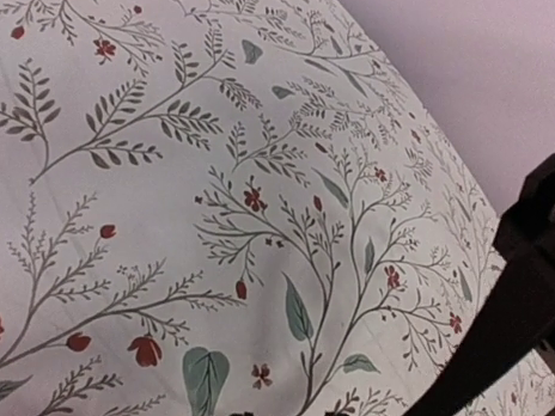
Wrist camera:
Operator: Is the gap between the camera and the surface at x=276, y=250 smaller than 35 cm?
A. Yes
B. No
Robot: A.
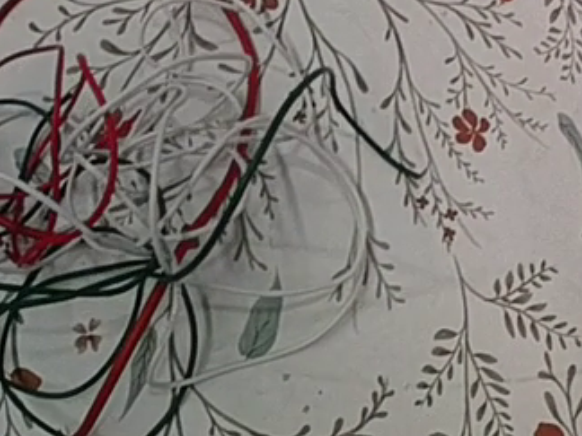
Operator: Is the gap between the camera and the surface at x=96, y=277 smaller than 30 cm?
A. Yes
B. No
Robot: A.
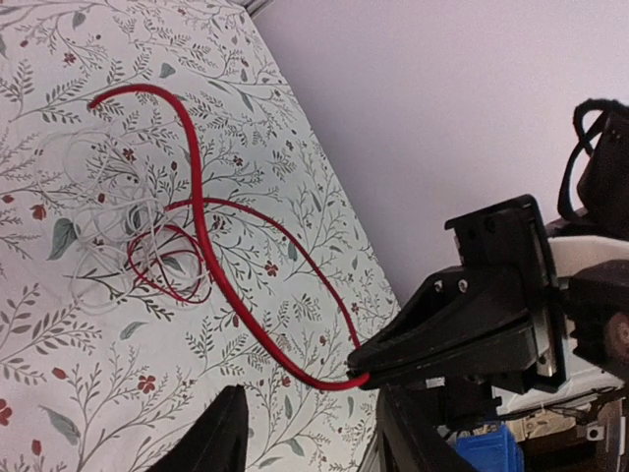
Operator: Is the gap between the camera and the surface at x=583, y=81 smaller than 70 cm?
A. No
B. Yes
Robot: B.
